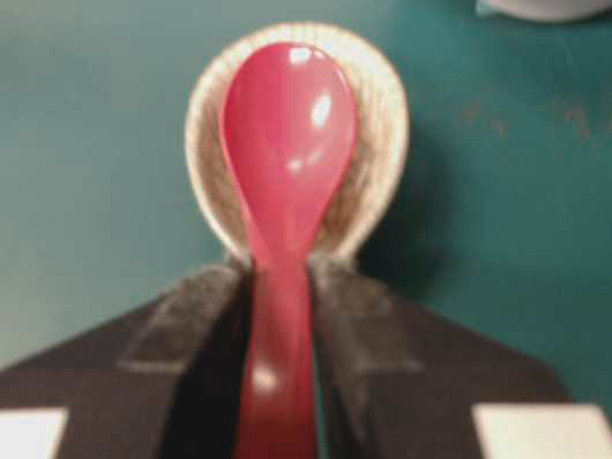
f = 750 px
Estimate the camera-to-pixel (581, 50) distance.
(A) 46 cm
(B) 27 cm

(B) 27 cm

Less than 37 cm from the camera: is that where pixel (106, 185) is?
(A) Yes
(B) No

(A) Yes

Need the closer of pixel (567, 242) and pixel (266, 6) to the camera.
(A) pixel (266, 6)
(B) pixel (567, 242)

(B) pixel (567, 242)

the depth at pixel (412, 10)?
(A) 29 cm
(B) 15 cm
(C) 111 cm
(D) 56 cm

(A) 29 cm

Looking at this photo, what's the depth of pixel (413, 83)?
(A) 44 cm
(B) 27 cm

(B) 27 cm

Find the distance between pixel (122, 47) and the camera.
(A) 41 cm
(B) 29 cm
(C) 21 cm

(B) 29 cm

